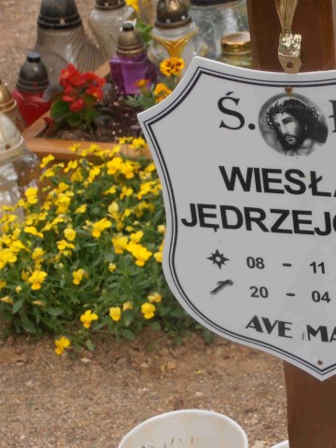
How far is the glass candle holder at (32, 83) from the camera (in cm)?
340.0
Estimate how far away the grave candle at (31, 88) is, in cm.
340.0
